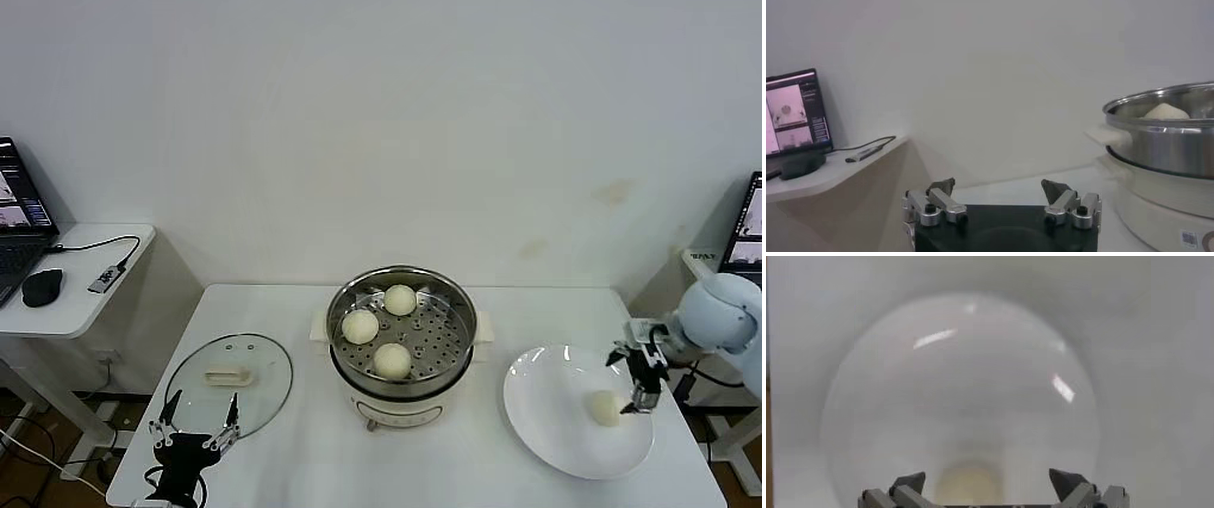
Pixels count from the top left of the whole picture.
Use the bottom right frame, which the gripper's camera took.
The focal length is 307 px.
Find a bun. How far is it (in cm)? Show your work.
Pixel: (970, 484)
Edge pixels: (937, 483), (1001, 483)
Size in pixels = 1001 − 937 = 64 px
Physical size ≈ 7.8 cm
Distance = focal length × physical size ÷ size in pixels = 307 × 7.8 ÷ 64 = 37.4 cm
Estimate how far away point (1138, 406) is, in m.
0.411
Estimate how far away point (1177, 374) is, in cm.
42.2
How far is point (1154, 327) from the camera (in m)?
0.414
